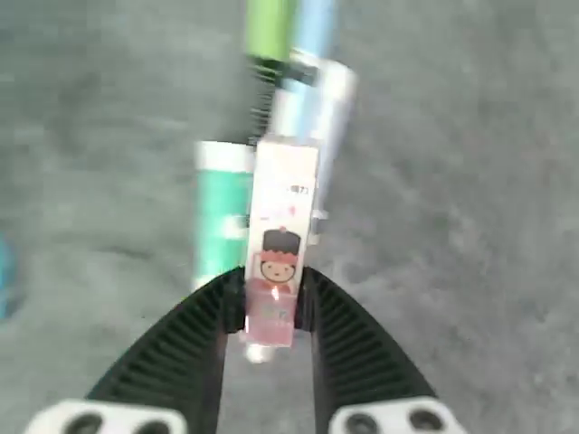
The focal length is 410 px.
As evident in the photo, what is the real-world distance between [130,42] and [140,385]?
154 mm

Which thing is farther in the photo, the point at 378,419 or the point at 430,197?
the point at 430,197

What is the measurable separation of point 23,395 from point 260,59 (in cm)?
19.4

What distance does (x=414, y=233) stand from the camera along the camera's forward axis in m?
0.201

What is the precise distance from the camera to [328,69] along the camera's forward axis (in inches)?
7.36

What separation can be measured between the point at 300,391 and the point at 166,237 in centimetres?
10.2

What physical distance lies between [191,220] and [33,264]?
0.074 metres

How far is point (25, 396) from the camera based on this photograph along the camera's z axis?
195mm

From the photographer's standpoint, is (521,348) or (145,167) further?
(521,348)

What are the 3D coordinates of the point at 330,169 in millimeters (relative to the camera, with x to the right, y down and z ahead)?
(16, -23, 195)

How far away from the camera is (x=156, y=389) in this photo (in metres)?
0.079

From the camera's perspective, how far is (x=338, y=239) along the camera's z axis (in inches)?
7.83

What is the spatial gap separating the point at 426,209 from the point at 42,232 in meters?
0.181

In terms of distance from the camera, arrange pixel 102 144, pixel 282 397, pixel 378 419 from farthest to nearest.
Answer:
pixel 282 397
pixel 102 144
pixel 378 419

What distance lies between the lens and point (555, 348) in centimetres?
21.5

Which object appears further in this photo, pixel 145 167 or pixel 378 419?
pixel 145 167

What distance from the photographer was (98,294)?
7.59 inches

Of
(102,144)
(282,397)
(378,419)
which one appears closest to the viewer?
(378,419)

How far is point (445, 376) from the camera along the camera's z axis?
8.35 inches

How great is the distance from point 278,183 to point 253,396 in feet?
0.443

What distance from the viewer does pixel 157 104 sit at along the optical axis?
0.604ft

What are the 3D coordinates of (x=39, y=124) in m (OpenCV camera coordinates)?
(-0.115, -0.041, 0.181)

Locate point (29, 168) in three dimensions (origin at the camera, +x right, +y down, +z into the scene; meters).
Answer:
(-0.120, -0.022, 0.183)
